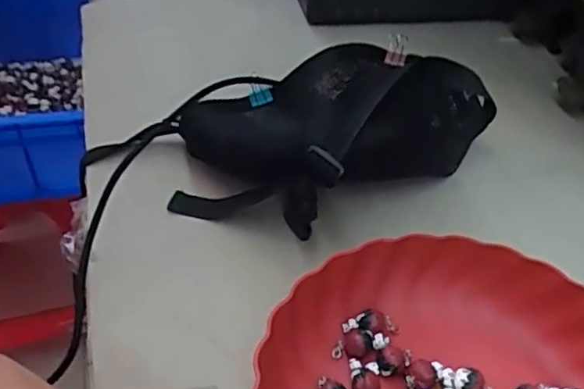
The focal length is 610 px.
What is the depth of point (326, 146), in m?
0.49
